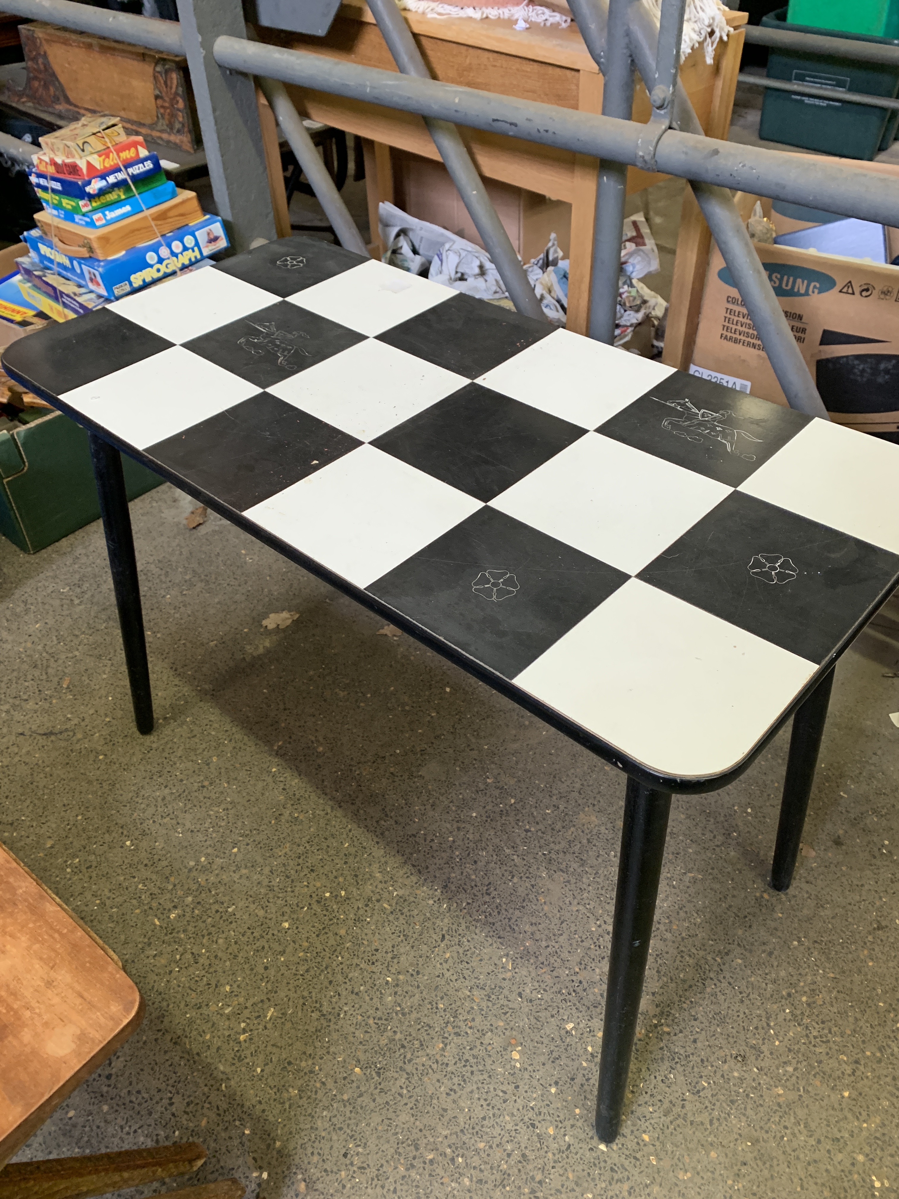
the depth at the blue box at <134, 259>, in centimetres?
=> 265 centimetres
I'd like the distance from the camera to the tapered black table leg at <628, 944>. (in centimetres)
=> 154 centimetres
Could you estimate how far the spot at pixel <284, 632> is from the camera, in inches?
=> 97 inches
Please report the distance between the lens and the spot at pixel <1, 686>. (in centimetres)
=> 237 centimetres
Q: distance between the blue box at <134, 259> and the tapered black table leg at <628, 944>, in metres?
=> 1.79 metres
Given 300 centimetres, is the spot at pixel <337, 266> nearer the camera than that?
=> yep
